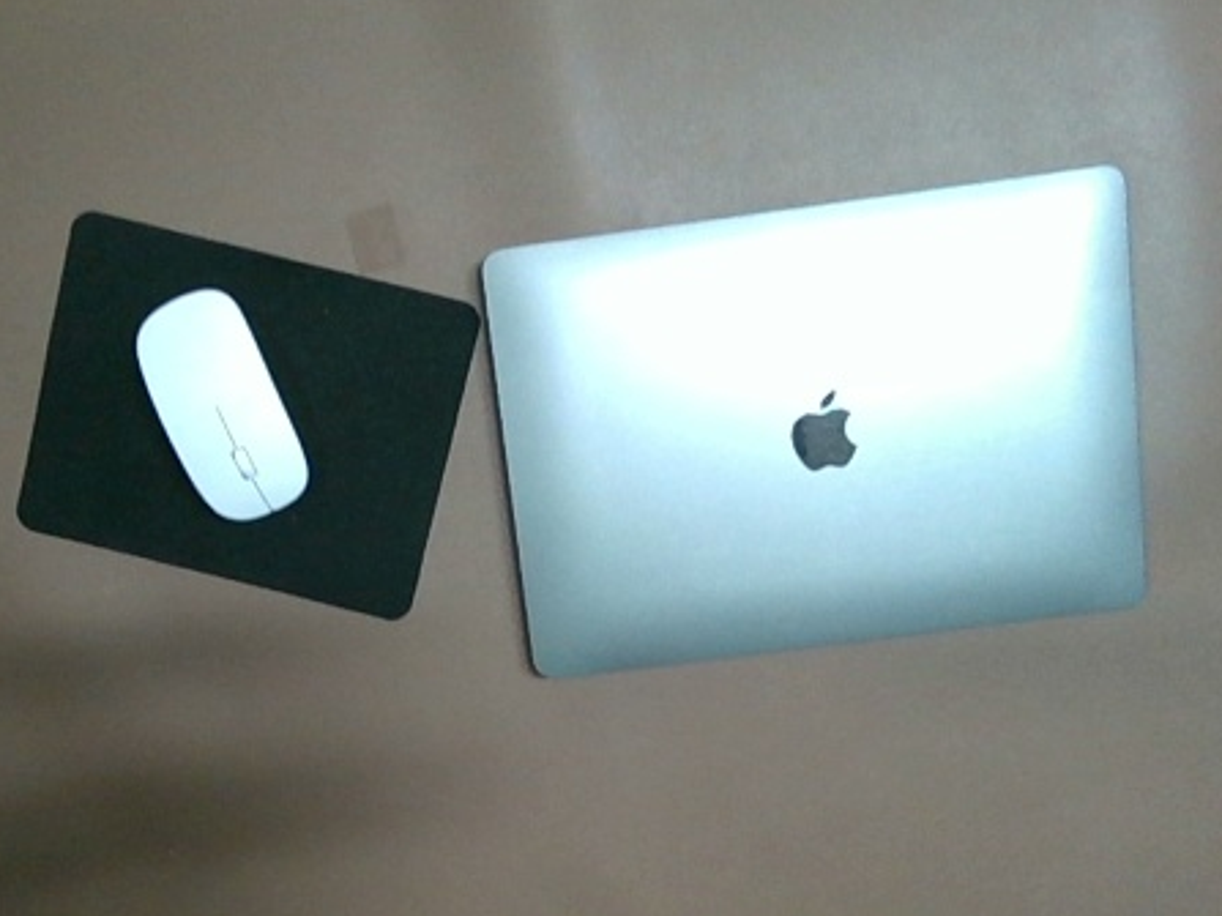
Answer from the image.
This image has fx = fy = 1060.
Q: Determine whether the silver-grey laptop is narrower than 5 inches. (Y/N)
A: N
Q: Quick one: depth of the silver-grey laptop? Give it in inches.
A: 19.9 inches
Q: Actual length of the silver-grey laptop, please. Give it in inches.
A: 11.8 inches
